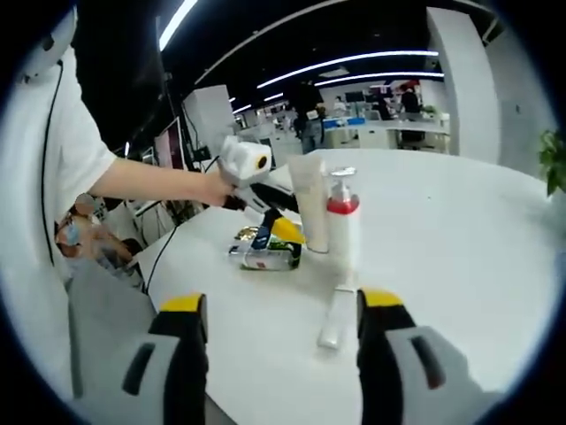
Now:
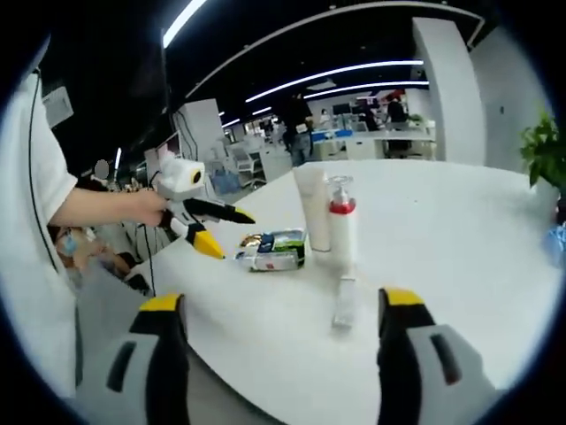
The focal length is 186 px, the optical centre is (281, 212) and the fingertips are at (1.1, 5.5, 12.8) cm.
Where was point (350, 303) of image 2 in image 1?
[344, 317]
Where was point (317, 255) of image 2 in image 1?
[313, 256]
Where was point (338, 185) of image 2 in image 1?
[337, 179]
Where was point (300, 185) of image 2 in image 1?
[294, 177]
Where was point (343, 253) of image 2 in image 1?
[342, 256]
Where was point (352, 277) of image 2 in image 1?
[350, 288]
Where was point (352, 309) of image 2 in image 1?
[345, 325]
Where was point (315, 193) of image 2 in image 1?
[312, 186]
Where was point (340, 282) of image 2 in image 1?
[335, 293]
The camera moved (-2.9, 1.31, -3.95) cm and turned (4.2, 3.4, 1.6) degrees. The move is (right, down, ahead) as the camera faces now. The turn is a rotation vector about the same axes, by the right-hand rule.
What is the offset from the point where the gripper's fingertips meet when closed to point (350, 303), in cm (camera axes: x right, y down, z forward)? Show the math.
In image 1: (344, 317)
Lens distortion: too large to triangulate
Depth ~ 21.7 cm
Right of the camera ~ 9.4 cm
Down from the camera ~ 12.3 cm
From the fingertips = (right, down, depth) - fingertips = (9.4, 12.3, 21.7) - (1.1, 5.5, 12.8) = (8.3, 6.8, 8.9) cm
Between the fingers? no
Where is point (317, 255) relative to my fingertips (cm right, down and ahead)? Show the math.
In image 1: (313, 256)
Lens distortion: small
Without the rotation = (313, 256) rotated by (-4.2, -3.4, -1.6) degrees = (304, 269)
Parallax in y = 269 - 255 = 14 px
Pixels from centre = 269 - 212 = 57 px
Depth = (focal length * move down - pixels from centre * move ahead) / parallax = (186 * 1.31 - 57 * (-3.95)) / 14 = (243.66 - (-225.15)) / 14 = 468.81 / 14 = 33.5 cm
Right of the camera ~ 6.6 cm
Down from the camera ~ 8.1 cm
From the fingertips = (right, down, depth) - fingertips = (6.6, 8.1, 33.5) - (1.1, 5.5, 12.8) = (5.5, 2.6, 20.7) cm
Between the fingers? no
